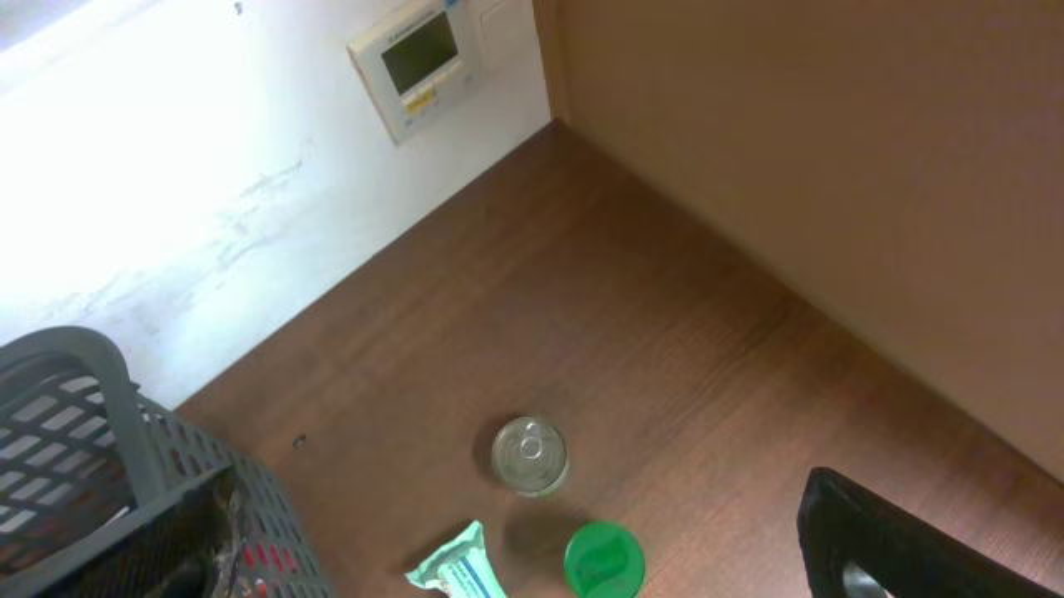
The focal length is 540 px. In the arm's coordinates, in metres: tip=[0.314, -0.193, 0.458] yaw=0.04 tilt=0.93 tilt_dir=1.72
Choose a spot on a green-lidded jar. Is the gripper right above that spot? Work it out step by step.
Green-lidded jar: at (604, 553)
Spot straight below the gripper: (594, 566)
Error right in the image ≈ 0.007 m
Error up in the image ≈ 0.010 m
Image right, in the arm's axes = (cos(yaw), sin(yaw)) = (cos(0.04), sin(0.04)) = (0.999, 0.040)
Image up, in the arm's axes = (-sin(yaw), cos(yaw)) = (-0.040, 0.999)
Move = error right × image right + error up × image up = 0.007 × (0.999, 0.040) + 0.010 × (-0.040, 0.999) = (0.007, 0.010) m
New position = tip + move = (0.314, -0.193) + (0.007, 0.010) = (0.321, -0.183) m
Length of the move = √(0.007² + 0.010²) = 0.012 m
Lined up (within 0.02 m)? 0.012 < 0.02, so yes
